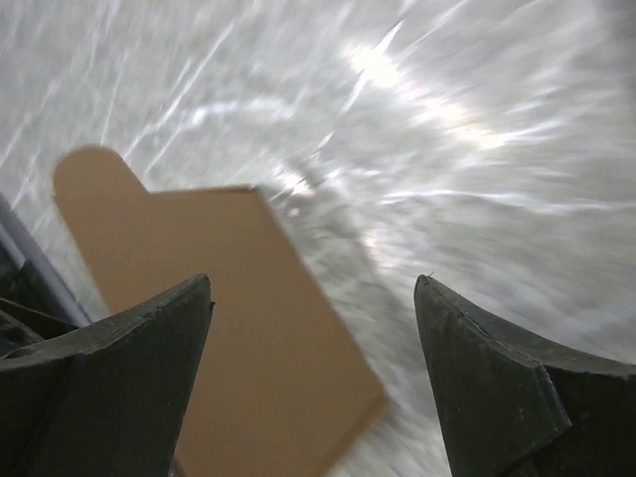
How far from the camera would you say pixel (x=510, y=458) is (m)? No need to be exact. -> 0.07
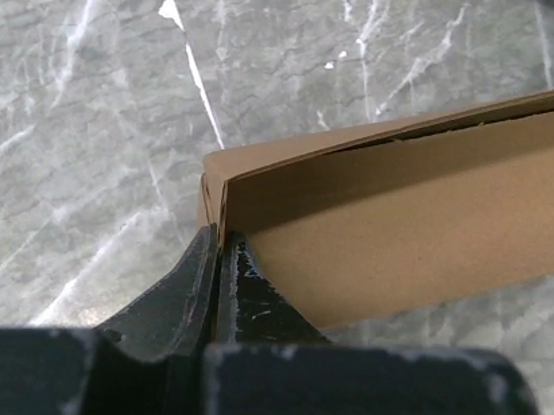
How far from the camera would you say pixel (x=383, y=20) is (m)? No need to be exact. -> 0.29
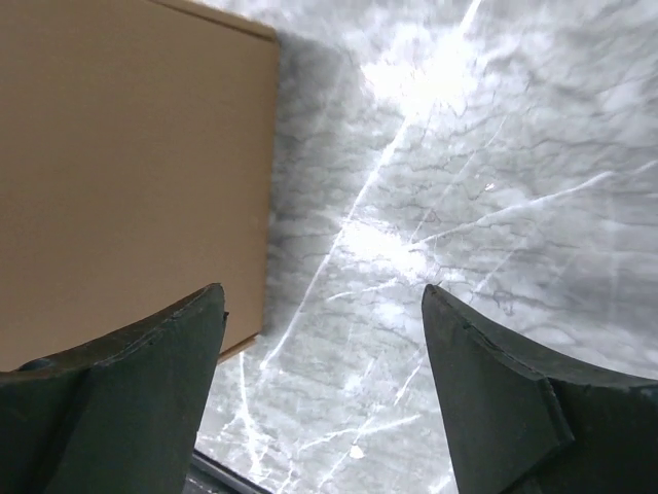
How far from the camera would you say pixel (x=303, y=285) is (m)? No need to be exact. -> 0.24
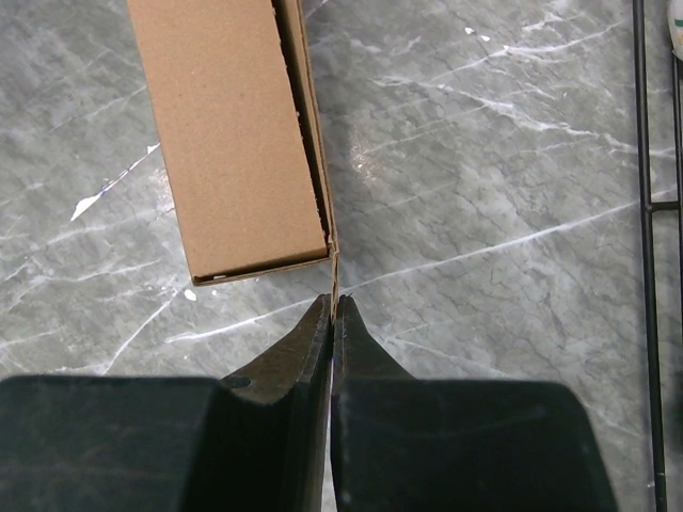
How far from the camera would you say pixel (x=589, y=34) is (m)? No need to be exact. -> 0.24
